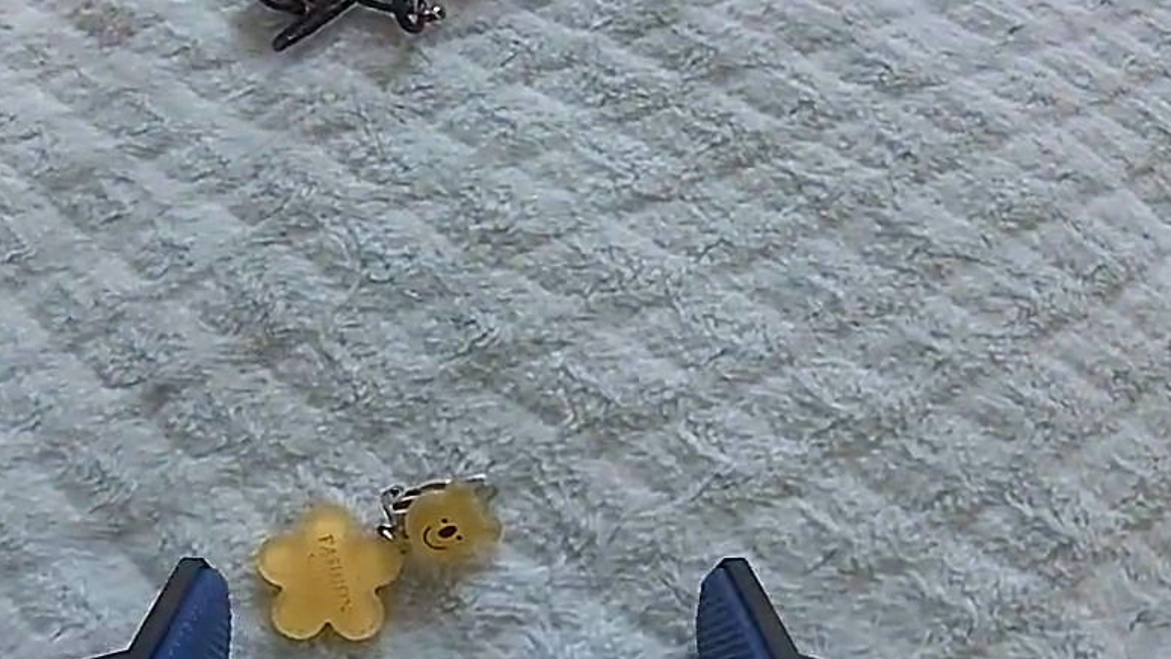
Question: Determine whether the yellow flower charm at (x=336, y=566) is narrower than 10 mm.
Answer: nope

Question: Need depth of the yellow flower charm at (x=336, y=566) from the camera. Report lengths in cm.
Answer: roughly 13.3 cm

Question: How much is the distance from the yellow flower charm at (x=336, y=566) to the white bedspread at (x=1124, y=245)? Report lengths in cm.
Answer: roughly 15.8 cm

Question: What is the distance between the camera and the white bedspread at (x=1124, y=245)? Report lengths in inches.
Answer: roughly 5.8 in

